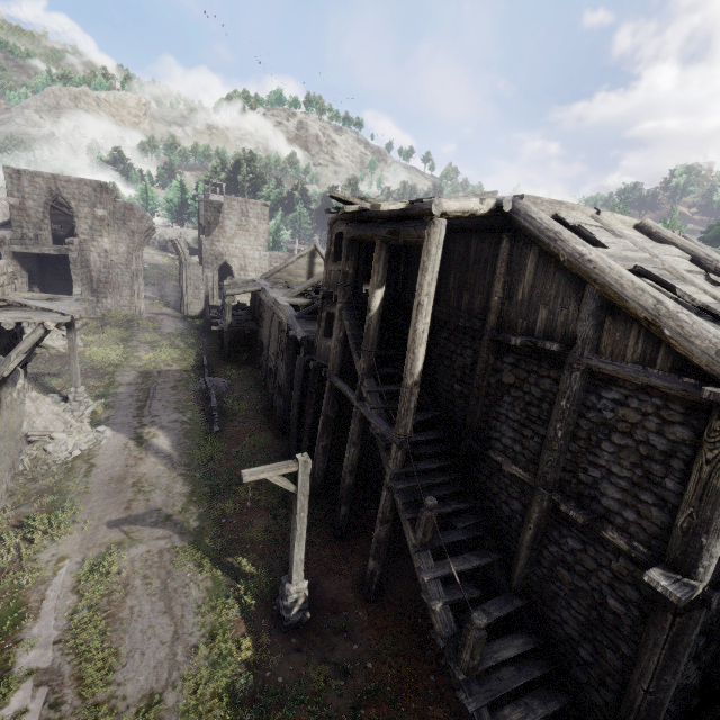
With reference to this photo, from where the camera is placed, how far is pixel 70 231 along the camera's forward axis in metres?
32.7

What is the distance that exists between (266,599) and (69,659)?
14.3 ft

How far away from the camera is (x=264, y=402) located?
69.0ft

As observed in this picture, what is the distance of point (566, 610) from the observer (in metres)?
7.32

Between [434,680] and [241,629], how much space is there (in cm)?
488

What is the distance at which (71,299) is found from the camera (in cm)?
1433

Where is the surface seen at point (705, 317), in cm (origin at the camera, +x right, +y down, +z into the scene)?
(589, -72, 613)

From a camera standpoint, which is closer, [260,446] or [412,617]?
[412,617]

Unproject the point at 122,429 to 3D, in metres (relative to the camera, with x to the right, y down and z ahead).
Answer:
(-10.88, 3.17, 16.47)

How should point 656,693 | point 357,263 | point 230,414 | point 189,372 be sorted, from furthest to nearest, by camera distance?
point 189,372 > point 230,414 > point 357,263 > point 656,693

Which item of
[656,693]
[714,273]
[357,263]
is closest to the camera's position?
[656,693]

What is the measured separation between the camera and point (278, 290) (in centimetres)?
2439

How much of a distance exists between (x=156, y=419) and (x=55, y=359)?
10.5 meters

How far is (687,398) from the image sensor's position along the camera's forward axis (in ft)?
18.2

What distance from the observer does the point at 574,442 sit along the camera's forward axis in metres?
7.17

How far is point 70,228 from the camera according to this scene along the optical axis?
32.6 m

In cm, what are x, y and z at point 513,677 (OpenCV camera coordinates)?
(308, 637, 721)

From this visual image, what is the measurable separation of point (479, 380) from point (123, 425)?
16133 mm

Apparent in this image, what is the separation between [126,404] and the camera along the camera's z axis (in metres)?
18.5

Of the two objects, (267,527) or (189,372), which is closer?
(267,527)

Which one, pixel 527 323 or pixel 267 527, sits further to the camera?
pixel 267 527

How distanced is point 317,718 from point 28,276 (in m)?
32.9

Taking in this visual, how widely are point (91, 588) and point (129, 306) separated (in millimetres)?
28203
